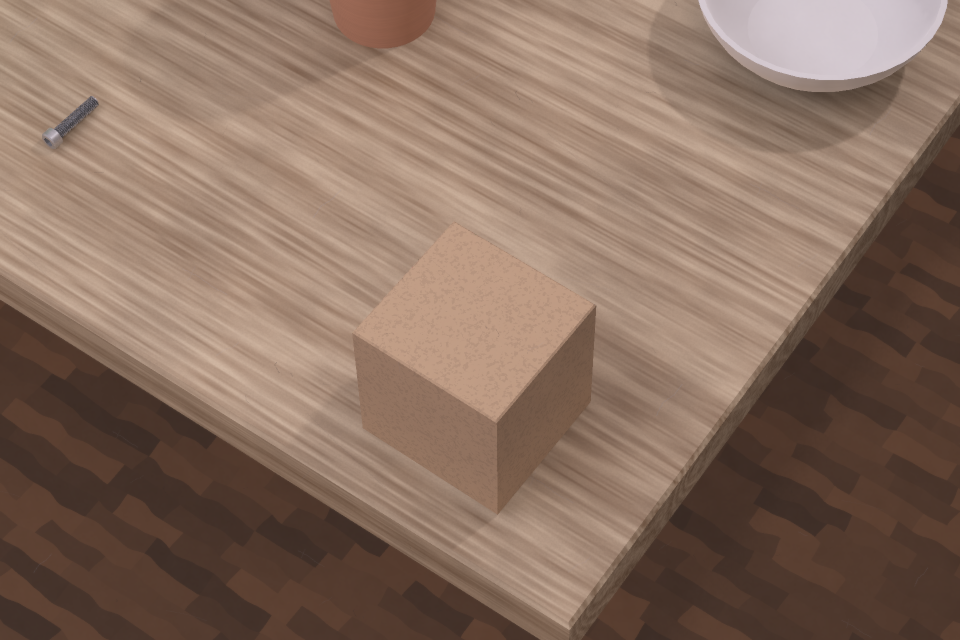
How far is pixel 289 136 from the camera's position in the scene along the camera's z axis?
102.3 cm

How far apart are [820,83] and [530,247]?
153 mm

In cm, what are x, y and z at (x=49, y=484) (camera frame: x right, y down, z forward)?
(-34.5, 13.2, 173.7)

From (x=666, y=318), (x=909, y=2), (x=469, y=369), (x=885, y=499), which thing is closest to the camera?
(x=469, y=369)

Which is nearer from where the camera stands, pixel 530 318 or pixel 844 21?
pixel 530 318

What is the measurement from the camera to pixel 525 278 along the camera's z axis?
0.884m

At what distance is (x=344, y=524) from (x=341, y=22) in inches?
28.84

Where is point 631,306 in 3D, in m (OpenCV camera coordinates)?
(0.068, -0.006, 0.968)

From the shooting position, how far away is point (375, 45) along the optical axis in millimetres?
1051

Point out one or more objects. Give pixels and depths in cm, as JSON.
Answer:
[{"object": "bolt", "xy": [69, 123], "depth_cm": 102.1}]

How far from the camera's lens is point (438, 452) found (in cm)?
90.2

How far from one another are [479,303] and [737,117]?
0.212m

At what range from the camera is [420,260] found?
35.01 inches

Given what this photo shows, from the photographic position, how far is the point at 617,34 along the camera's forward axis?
41.56 inches

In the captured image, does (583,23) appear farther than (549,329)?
Yes

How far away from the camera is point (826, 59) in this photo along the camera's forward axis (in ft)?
3.412

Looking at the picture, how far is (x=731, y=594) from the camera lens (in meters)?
1.676

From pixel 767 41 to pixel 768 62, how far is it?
2.14 inches
